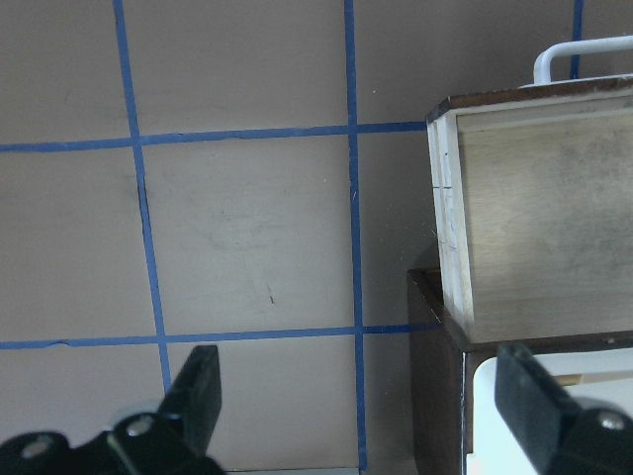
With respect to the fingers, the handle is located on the right.
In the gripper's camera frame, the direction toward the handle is up.
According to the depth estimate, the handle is 0.357 metres from the camera.
